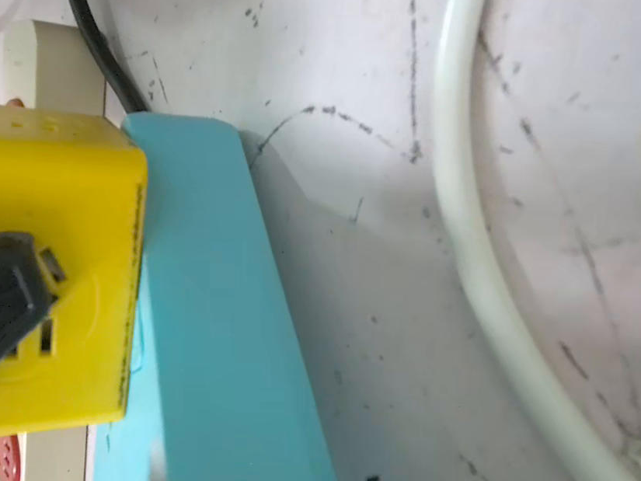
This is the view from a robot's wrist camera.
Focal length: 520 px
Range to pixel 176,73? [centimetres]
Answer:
The camera is 17.2cm from pixel 176,73.
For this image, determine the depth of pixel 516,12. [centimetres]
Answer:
It's roughly 9.8cm from the lens.
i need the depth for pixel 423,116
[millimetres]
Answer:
Roughly 112mm.
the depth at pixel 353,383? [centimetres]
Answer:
Looks like 12.9cm.
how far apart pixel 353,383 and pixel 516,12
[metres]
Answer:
Close to 0.082m.
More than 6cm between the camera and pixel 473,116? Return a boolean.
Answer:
True
